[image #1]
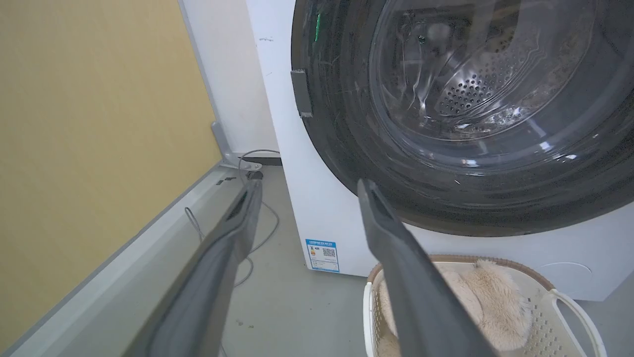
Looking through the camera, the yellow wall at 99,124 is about 61.6 cm away.
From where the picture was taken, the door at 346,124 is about 34.3 cm away.
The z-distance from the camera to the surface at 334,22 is 27.5 cm.
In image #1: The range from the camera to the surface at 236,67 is 91.7 cm.
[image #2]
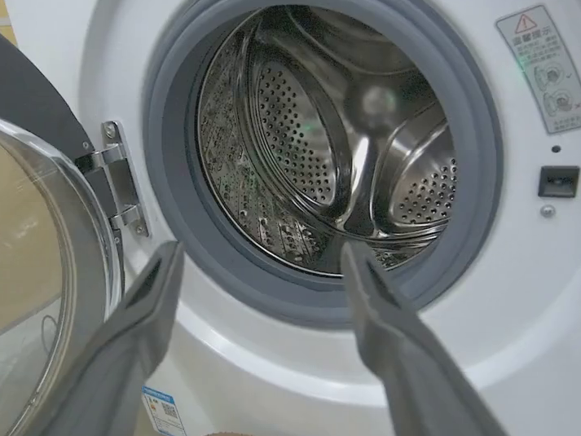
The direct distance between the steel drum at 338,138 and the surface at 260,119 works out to 14.8 cm.
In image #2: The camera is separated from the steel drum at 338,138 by 71.8 cm.
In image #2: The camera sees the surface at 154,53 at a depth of 37.1 cm.
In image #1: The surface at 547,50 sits 29.0 cm from the camera.
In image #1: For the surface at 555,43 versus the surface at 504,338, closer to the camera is the surface at 555,43.
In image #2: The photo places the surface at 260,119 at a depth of 74.5 cm.
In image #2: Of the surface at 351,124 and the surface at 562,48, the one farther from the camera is the surface at 351,124.
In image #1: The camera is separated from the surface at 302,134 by 38.7 cm.
